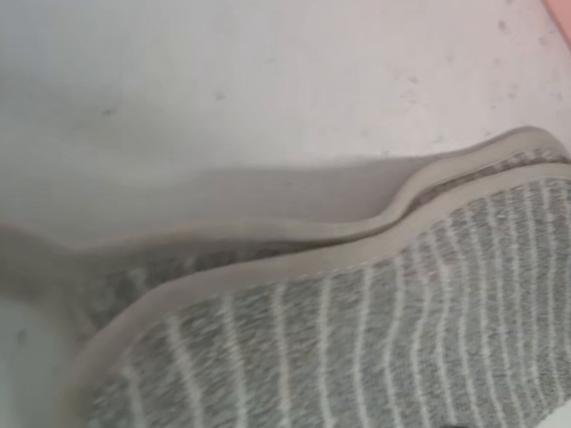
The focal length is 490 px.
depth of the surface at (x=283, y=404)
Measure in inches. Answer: about 5.8 inches
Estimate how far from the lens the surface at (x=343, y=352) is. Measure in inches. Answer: about 6.1 inches
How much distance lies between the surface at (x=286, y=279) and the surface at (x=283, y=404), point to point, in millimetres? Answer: about 33 millimetres
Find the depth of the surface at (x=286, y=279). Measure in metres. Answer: about 0.146 metres
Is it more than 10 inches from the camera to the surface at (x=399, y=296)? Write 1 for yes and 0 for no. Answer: 0
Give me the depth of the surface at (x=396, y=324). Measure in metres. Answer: about 0.169 metres
